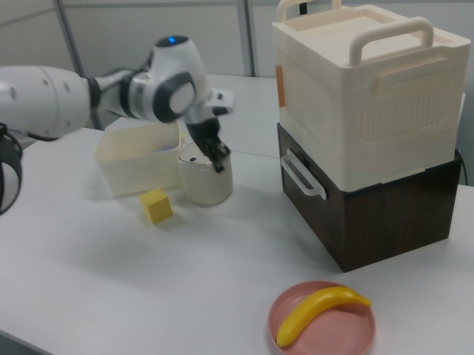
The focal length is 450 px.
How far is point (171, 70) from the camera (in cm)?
84.9
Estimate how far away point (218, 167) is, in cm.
109.7
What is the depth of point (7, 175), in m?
0.548
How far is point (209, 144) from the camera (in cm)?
103.0
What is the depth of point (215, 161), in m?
1.074
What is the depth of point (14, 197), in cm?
56.8
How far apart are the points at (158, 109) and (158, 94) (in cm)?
2.9
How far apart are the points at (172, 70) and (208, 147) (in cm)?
23.5
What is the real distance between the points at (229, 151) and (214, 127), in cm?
6.7
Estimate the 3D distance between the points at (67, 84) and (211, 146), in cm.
42.5
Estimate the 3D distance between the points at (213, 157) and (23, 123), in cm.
51.2
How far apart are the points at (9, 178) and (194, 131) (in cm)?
48.8
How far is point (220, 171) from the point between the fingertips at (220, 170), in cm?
1.8
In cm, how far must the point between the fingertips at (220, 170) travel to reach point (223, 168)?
1.8
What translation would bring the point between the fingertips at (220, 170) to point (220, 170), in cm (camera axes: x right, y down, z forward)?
0.1, 0.0, -1.9
